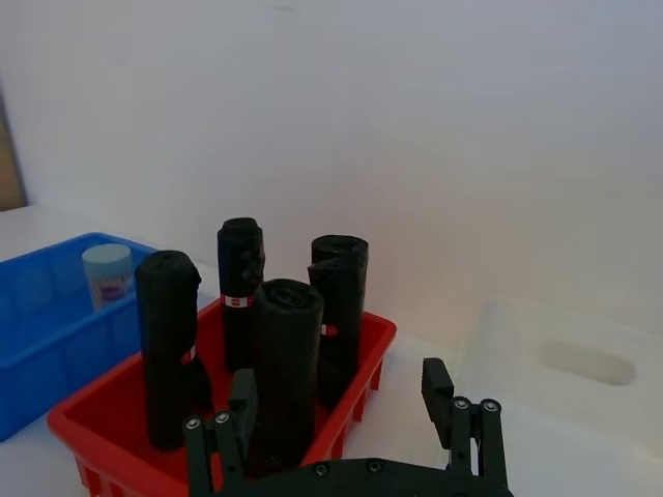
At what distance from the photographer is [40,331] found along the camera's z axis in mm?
457

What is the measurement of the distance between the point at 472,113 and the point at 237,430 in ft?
1.175

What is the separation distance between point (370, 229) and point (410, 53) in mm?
193

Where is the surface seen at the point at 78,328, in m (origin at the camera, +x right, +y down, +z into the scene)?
(-0.222, 0.071, 0.357)

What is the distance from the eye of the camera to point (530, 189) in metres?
0.391

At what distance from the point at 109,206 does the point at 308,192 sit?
39.9 cm

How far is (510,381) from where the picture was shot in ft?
1.277

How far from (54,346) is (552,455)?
437 millimetres

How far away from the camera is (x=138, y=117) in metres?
0.588

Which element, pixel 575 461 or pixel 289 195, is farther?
pixel 289 195

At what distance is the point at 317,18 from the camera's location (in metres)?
0.426

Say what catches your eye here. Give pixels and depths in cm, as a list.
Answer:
- jar (108,274): 44.8 cm

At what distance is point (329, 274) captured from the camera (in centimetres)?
32.3

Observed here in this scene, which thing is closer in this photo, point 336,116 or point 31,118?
point 336,116

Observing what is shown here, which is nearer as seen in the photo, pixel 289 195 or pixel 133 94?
pixel 289 195

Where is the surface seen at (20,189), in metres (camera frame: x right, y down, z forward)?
(-0.601, -0.115, 0.784)

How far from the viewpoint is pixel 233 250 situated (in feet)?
1.164

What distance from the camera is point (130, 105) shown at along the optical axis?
587 mm
